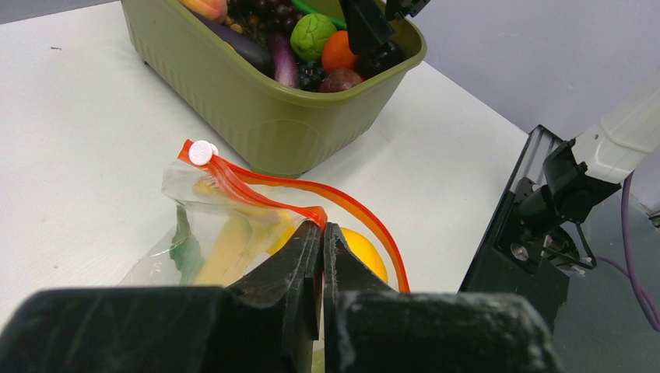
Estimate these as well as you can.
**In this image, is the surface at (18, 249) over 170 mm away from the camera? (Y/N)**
Y

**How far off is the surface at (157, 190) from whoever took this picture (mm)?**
It's about 388 mm away.

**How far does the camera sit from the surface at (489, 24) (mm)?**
Looks like 695 mm.

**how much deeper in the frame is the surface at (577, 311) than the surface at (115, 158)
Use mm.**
Approximately 91 mm.

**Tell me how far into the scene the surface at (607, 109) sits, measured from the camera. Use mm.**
I'd say 667 mm.

